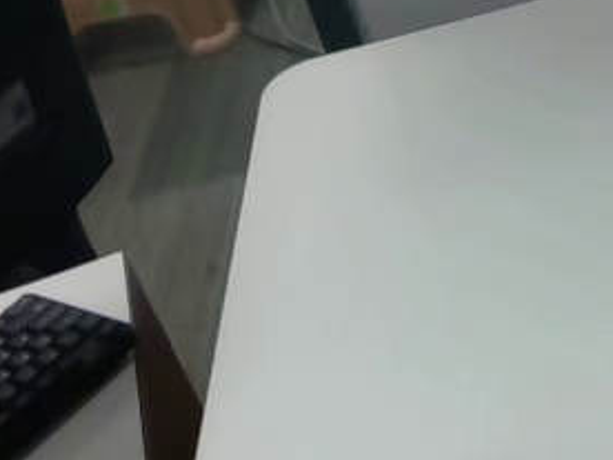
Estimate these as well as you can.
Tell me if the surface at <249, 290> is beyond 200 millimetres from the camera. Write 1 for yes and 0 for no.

1

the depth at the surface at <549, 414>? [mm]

469

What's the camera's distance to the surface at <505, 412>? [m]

0.478

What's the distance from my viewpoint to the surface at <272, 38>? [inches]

94.6

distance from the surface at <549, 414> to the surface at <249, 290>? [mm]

169

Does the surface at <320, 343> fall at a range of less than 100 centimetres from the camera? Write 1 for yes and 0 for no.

1

